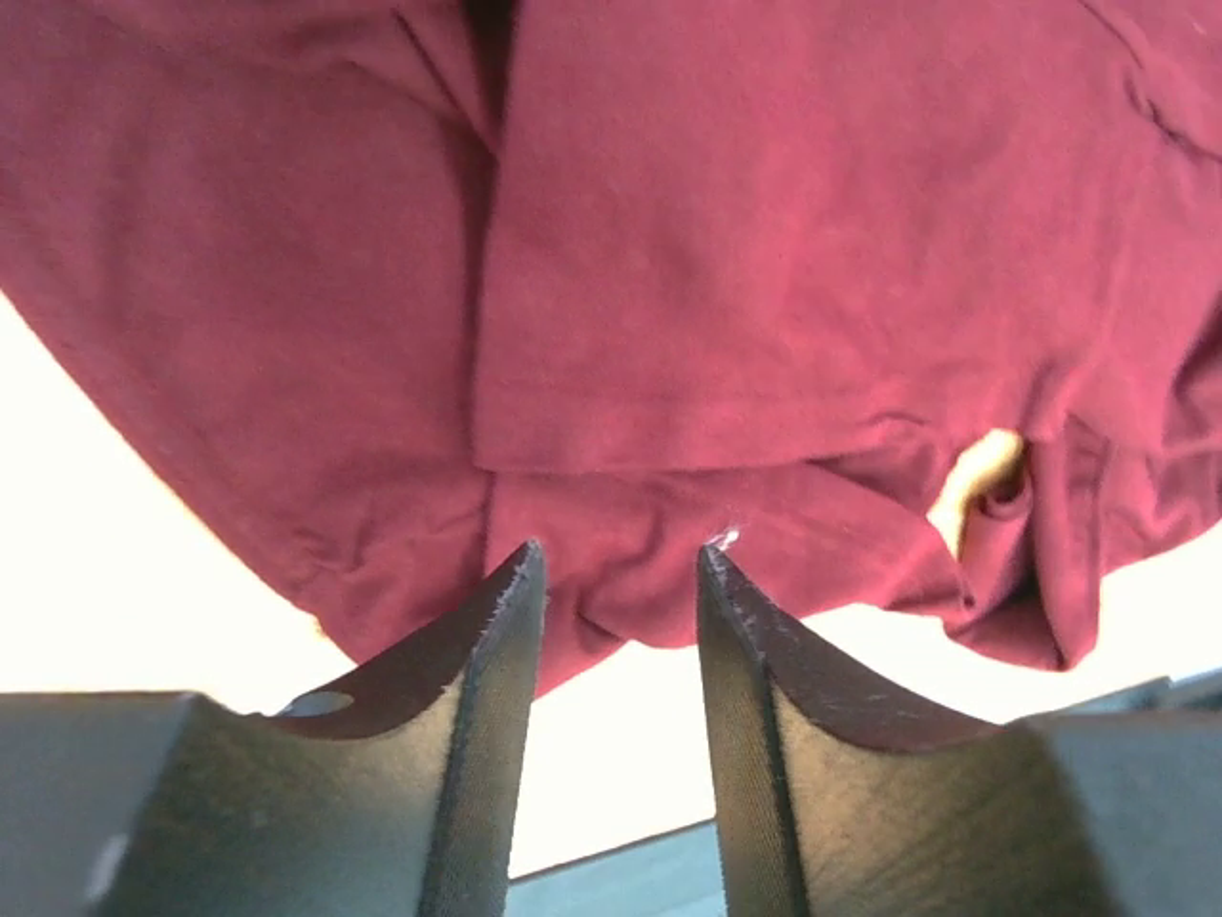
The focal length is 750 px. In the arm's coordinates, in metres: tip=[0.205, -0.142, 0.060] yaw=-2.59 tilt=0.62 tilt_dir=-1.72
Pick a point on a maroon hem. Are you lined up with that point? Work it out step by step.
Maroon hem: at (650, 434)
Spot straight below the gripper: (541, 477)
Offset right in the picture ~ 0.027 m
Offset up in the picture ~ 0.011 m
Picture right, in the arm's axes = (cos(yaw), sin(yaw)) = (cos(-2.59), sin(-2.59)) = (-0.852, -0.524)
Picture up, in the arm's axes = (-sin(yaw), cos(yaw)) = (0.524, -0.852)
Move = offset right * picture right + offset up * picture up = 0.027 * (-0.852, -0.524) + 0.011 * (0.524, -0.852) = (-0.017, -0.024) m
Goal = tip + move = (0.205, -0.142) + (-0.017, -0.024) = (0.188, -0.166) m
Length of the move = sqrt((-0.017)**2 + (-0.024)**2) = 0.029 m
Lined up (within 0.02 m)? 0.029 >= 0.02, so no
